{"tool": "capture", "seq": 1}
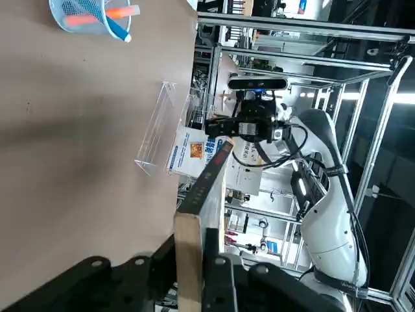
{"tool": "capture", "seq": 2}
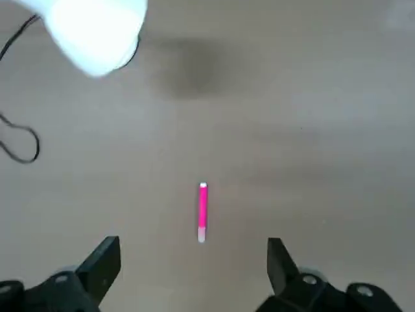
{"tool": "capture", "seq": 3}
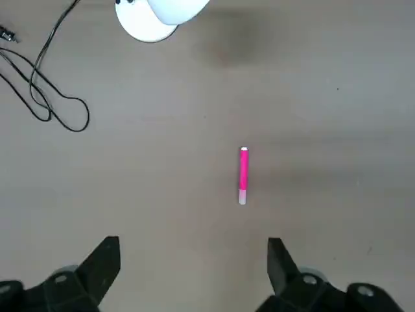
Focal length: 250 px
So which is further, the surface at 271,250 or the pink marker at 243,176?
the pink marker at 243,176
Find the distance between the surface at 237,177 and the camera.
586 millimetres
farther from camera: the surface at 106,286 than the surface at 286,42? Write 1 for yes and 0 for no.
0
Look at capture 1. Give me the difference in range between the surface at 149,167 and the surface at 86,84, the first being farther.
397 millimetres
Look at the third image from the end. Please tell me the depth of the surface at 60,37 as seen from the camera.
435 millimetres
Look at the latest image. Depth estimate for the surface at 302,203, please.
592 millimetres
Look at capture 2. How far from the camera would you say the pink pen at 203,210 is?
549 millimetres
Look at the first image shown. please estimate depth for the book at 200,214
113 millimetres
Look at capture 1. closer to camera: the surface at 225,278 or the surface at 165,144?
the surface at 225,278
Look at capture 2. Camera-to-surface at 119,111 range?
525 millimetres
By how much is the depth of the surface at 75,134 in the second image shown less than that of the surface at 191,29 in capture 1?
564 millimetres
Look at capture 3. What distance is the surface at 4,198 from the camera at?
603 millimetres
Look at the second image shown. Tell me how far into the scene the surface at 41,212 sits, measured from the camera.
554 millimetres
